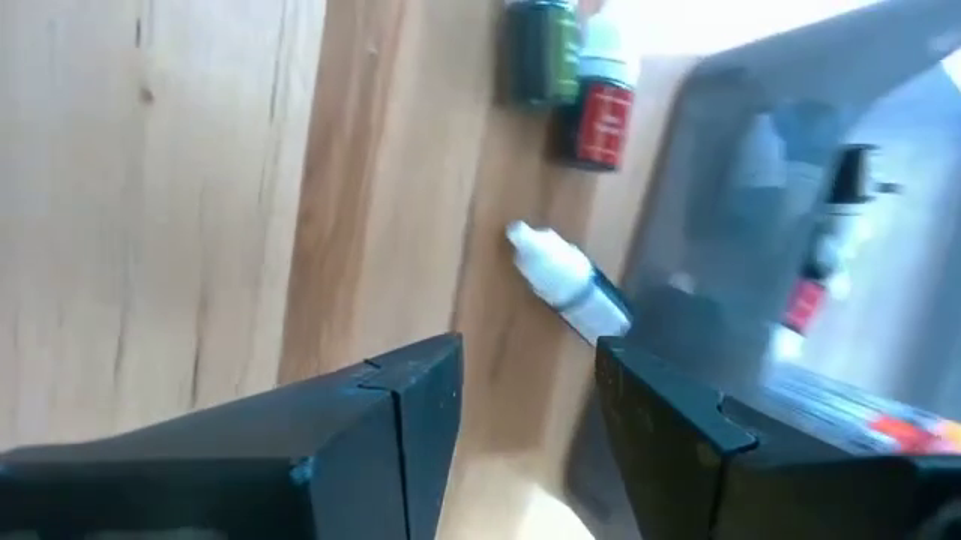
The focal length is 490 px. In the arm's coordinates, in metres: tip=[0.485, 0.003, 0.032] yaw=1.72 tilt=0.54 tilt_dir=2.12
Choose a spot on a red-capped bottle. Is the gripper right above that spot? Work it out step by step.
Red-capped bottle: at (602, 123)
Going straight down, the gripper lands at: (467, 318)
Error right in the image ≈ 0.031 m
Error up in the image ≈ 0.054 m
Image right, in the arm's axes = (cos(yaw), sin(yaw)) = (cos(1.72), sin(1.72)) = (-0.149, 0.989)
Image up, in the arm's axes = (-sin(yaw), cos(yaw)) = (-0.989, -0.149)
Move = error right × image right + error up × image up = 0.031 × (-0.149, 0.989) + 0.054 × (-0.989, -0.149) = (-0.058, 0.023) m
Goal = tip + move = (0.485, 0.003) + (-0.058, 0.023) = (0.427, 0.026) m
Distance to move = √((-0.058)² + 0.023²) = 0.062 m
Lined up (within 0.02 m)? 0.062 ≥ 0.02, so no
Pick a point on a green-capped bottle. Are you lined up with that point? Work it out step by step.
Green-capped bottle: at (542, 48)
Going straight down, the gripper lands at: (467, 318)
Error right in the image ≈ 0.011 m
Error up in the image ≈ 0.070 m
Image right, in the arm's axes = (cos(yaw), sin(yaw)) = (cos(1.72), sin(1.72)) = (-0.149, 0.989)
Image up, in the arm's axes = (-sin(yaw), cos(yaw)) = (-0.989, -0.149)
Move = error right × image right + error up × image up = 0.011 × (-0.149, 0.989) + 0.070 × (-0.989, -0.149) = (-0.071, 0.000) m
Goal = tip + move = (0.485, 0.003) + (-0.071, 0.000) = (0.414, 0.003) m
Distance to move = √((-0.071)² + 0.000²) = 0.071 m
Lined up (within 0.02 m)? 0.071 ≥ 0.02, so no
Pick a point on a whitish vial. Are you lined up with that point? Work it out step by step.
Whitish vial: at (568, 288)
Going straight down, the gripper lands at: (467, 318)
Error right in the image ≈ 0.026 m
Error up in the image ≈ 0.008 m
Image right, in the arm's axes = (cos(yaw), sin(yaw)) = (cos(1.72), sin(1.72)) = (-0.149, 0.989)
Image up, in the arm's axes = (-sin(yaw), cos(yaw)) = (-0.989, -0.149)
Move = error right × image right + error up × image up = 0.026 × (-0.149, 0.989) + 0.008 × (-0.989, -0.149) = (-0.012, 0.025) m
Goal = tip + move = (0.485, 0.003) + (-0.012, 0.025) = (0.473, 0.028) m
Distance to move = √((-0.012)² + 0.025²) = 0.028 m
Lined up (within 0.02 m)? 0.028 ≥ 0.02, so no
